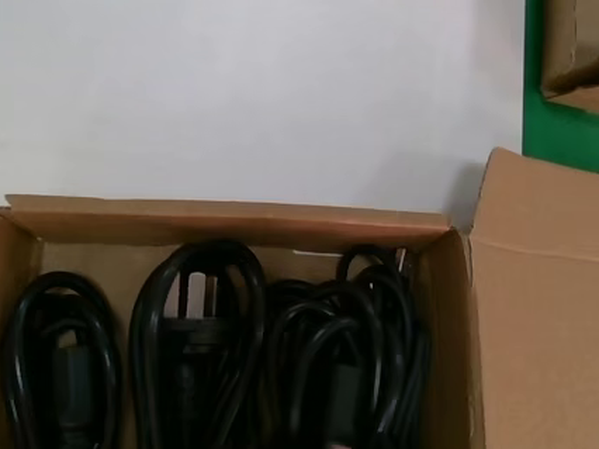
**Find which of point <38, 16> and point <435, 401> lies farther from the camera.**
point <38, 16>

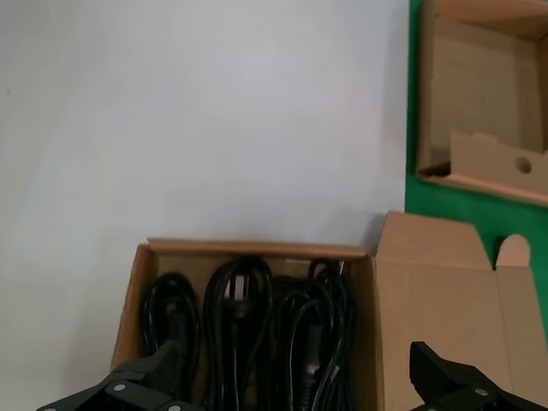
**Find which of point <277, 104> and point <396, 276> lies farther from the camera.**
point <277, 104>

